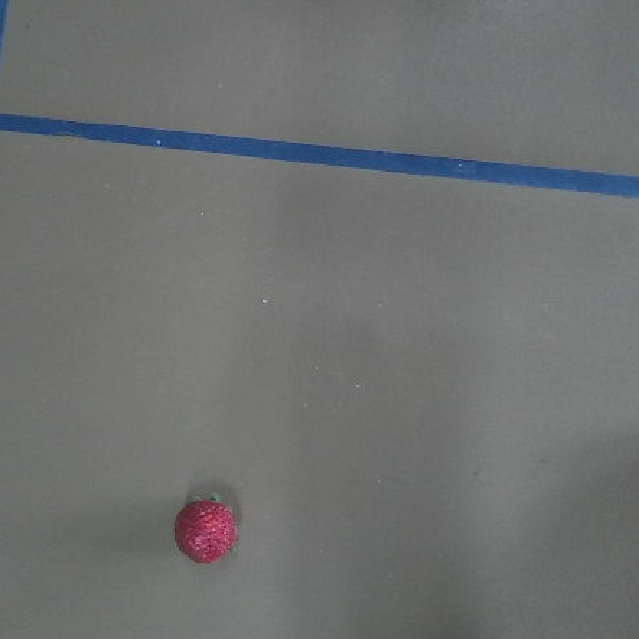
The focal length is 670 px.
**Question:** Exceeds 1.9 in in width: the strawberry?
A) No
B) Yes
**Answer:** A

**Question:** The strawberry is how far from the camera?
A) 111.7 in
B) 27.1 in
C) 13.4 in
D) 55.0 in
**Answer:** C

